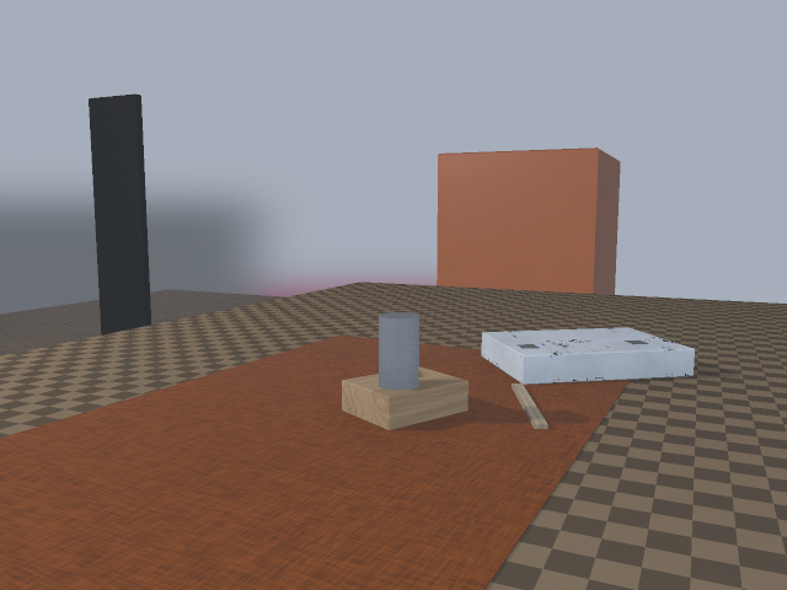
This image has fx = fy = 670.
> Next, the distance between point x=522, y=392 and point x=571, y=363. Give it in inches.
2.9
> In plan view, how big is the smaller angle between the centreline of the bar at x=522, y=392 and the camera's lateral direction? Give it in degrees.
88
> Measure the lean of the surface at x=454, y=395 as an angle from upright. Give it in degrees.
0
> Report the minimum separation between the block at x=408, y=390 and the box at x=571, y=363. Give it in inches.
3.9
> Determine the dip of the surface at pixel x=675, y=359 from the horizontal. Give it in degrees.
90
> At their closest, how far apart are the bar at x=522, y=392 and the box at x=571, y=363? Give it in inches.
0.3
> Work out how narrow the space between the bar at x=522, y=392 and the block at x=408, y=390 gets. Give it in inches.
1.8
